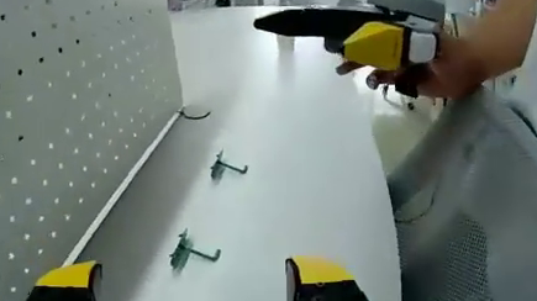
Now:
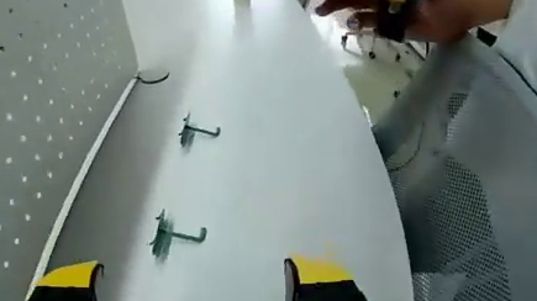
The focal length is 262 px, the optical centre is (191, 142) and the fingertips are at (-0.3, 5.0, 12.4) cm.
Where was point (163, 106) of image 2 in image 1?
[201, 143]
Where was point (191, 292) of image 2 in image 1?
out of view
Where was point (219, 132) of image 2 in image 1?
[246, 170]
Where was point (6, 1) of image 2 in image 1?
[74, 32]
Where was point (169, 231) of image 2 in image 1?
[188, 248]
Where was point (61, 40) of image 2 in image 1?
[117, 70]
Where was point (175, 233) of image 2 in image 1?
[194, 250]
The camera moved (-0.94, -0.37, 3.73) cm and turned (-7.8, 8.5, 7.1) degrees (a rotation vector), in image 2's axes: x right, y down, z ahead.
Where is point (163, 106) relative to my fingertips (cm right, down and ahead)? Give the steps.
In image 1: (201, 143)
Lens distortion: small
Without the rotation = (201, 143) rotated by (7.8, -8.5, -7.1) degrees = (160, 108)
Shift in x = 160 - 163 = -3 px, too small to triangulate
Depth ≈ 37.1 cm
Right of the camera = (x - centre x) * depth / focal length = (163 - 191) * 37.1 / 262 = -4.0 cm
Down from the camera = (y - centre y) * depth / focal length = (106 - 142) * 37.1 / 262 = -5.1 cm
From the fingertips = (right, down, depth) - fingertips = (-4.0, -5.1, 37.1) - (-0.3, 5.0, 12.4) = (-3.7, -10.1, 24.7) cm
Would closing now pinch that exact spot? no
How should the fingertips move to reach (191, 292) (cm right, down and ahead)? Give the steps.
In image 1: out of view, so can't triangulate
Depth ≈ 18.8 cm
Right of the camera ≈ 0.0 cm
Down from the camera ≈ 12.3 cm
From the fingertips = (right, down, depth) - fingertips = (0.0, 12.3, 18.8) - (-0.3, 5.0, 12.4) = (0.3, 7.3, 6.4) cm
Would closing now pinch that exact spot? no
